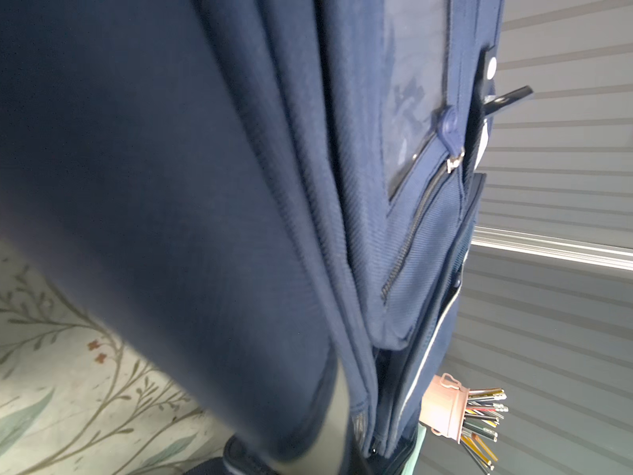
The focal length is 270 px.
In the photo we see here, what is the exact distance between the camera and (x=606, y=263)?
62.5 centimetres

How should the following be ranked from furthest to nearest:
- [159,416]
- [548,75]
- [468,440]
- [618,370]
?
1. [618,370]
2. [468,440]
3. [548,75]
4. [159,416]

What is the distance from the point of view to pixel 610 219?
21.90 inches

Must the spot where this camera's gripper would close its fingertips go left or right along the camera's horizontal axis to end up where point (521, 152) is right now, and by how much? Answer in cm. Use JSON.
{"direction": "right", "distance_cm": 40.6}

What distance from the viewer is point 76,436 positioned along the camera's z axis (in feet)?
0.352

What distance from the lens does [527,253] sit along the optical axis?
2.357ft

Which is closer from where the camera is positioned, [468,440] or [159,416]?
[159,416]

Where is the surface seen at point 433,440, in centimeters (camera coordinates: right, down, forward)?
(27.6, 45.0, 62.9)

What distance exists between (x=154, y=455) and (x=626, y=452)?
80.9 centimetres

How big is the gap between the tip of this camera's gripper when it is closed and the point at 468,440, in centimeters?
56.0

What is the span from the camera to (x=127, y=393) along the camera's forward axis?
12.1 centimetres

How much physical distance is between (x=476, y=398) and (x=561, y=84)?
0.515 m

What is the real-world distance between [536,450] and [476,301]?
304 millimetres

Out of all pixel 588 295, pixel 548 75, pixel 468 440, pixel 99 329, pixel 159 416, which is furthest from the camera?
pixel 588 295

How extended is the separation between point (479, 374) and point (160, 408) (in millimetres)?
738

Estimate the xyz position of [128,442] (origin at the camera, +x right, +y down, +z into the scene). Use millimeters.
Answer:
(-87, 89, 124)

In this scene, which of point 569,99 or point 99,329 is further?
point 569,99

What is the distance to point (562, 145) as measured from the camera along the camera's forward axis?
1.563 ft

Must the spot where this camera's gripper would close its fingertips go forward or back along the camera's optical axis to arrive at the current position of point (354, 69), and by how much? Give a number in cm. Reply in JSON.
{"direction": "back", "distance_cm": 3.8}

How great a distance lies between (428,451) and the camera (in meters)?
0.624

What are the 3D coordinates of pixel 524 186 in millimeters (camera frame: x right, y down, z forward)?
(460, -106, 587)

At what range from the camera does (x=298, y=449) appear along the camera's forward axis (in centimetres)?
6.3

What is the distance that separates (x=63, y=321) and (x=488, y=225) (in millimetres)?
876

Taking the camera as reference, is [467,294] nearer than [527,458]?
No

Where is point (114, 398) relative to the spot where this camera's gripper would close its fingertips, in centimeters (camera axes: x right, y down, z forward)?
(-8.8, 1.4, 2.2)

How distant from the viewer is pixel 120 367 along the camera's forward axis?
0.116 meters

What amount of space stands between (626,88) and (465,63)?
0.448 meters
